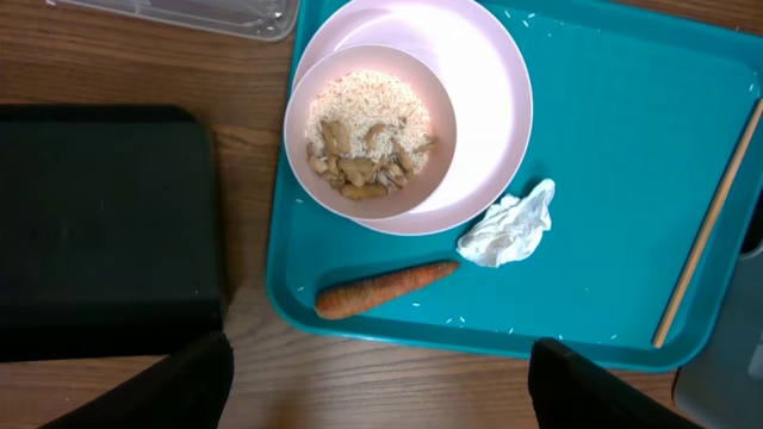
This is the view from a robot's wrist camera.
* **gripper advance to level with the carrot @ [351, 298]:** 19 cm.
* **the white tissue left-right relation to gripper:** Right.
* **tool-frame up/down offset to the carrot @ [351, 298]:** Down: 13 cm.
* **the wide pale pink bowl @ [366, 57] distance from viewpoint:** 27 cm.
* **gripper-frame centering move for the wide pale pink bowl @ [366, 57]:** Left: 1 cm, up: 5 cm.
